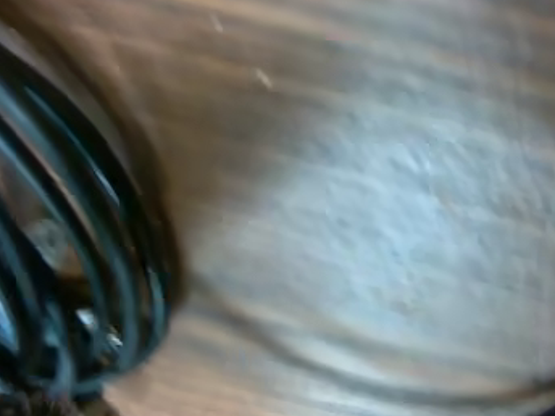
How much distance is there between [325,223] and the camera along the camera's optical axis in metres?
0.095

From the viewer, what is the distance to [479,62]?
68 millimetres

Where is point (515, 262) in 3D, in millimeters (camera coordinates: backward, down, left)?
(-85, 9, -40)

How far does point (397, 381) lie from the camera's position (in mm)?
117

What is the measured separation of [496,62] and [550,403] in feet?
0.251

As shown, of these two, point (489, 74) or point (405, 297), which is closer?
point (489, 74)

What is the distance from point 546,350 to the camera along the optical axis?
0.313 feet

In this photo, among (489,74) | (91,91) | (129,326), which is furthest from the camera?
(129,326)

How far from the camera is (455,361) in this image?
0.106 metres

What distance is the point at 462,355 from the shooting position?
0.341 feet

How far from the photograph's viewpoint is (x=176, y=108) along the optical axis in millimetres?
91

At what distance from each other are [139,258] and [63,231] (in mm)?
15

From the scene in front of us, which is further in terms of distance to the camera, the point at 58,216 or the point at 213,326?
the point at 213,326

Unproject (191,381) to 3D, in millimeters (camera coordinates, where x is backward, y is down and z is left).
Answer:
(-149, 49, 24)

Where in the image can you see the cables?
(2, 228)

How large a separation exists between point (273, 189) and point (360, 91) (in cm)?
2.6

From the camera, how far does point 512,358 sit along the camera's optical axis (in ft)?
0.327

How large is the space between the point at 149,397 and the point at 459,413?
9.5 centimetres
